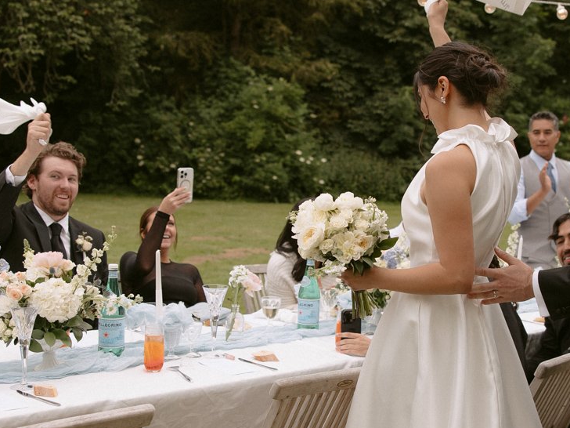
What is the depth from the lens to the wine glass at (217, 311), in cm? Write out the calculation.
Edge pixels: (213, 286), (215, 338)
Actual size parallel to the image plane ~ 23.1 cm
Size in the image = sqrt((215 - 213)**2 + (338 - 286)**2) = 52 px
Focal length ~ 850 px
Distance = focal length * actual size / size in the image = 850 * 23.1 / 52 = 377.6 cm
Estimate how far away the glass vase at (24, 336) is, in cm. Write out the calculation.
Edge pixels: (17, 306), (27, 387)
Actual size parallel to the image plane ~ 28.8 cm
Size in the image = sqrt((27 - 17)**2 + (387 - 306)**2) = 82 px
Distance = focal length * actual size / size in the image = 850 * 28.8 / 82 = 298.5 cm
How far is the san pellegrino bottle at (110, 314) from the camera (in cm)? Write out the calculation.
Edge pixels: (113, 263), (112, 354)
Actual size parallel to the image plane ~ 37.0 cm
Size in the image = sqrt((113 - 112)**2 + (354 - 263)**2) = 91 px
Distance = focal length * actual size / size in the image = 850 * 37.0 / 91 = 345.6 cm
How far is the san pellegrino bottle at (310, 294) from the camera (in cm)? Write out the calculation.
Edge pixels: (308, 259), (308, 329)
Actual size parallel to the image plane ~ 34.7 cm
Size in the image = 329 - 259 = 70 px
Distance = focal length * actual size / size in the image = 850 * 34.7 / 70 = 421.4 cm
